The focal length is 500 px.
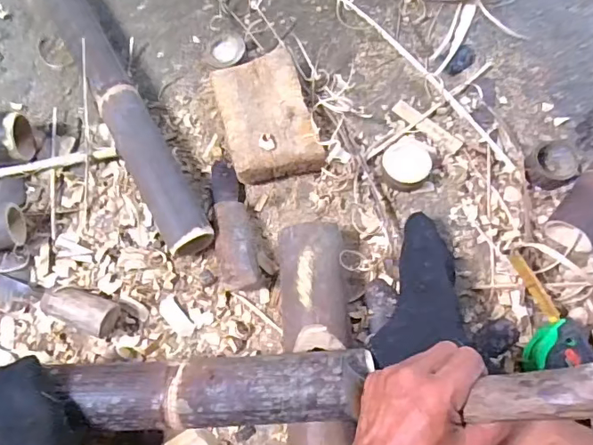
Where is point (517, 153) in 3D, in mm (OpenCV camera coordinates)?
(297, -93, 667)

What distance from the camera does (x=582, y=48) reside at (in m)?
0.721

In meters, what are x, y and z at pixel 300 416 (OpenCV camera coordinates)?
(0.004, 0.188, 0.484)

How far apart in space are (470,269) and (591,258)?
149 millimetres

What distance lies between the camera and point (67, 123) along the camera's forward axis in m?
0.666

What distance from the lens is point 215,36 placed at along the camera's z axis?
27.66 inches

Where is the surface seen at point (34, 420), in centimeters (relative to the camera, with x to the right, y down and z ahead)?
(-24.8, 18.8, 47.1)

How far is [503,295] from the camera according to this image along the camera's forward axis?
60.8 centimetres

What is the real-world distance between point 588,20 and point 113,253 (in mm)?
749

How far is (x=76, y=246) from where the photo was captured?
2.037ft

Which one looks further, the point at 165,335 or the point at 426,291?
the point at 165,335

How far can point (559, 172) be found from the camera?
0.654 meters

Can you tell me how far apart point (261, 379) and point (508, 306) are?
1.045 ft

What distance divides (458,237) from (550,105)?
0.242 meters

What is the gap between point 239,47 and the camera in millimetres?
698

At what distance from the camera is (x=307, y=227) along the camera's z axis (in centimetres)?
57.8

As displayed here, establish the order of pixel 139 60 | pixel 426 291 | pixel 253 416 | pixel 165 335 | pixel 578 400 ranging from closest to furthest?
pixel 578 400 → pixel 253 416 → pixel 426 291 → pixel 165 335 → pixel 139 60

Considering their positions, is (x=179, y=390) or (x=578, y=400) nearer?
(x=578, y=400)

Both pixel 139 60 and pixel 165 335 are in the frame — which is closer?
pixel 165 335

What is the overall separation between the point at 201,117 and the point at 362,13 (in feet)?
0.931

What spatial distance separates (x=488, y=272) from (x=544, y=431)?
0.781 ft

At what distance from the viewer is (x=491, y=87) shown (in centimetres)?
70.6

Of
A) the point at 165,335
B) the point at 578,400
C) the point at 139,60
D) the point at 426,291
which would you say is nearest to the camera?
the point at 578,400
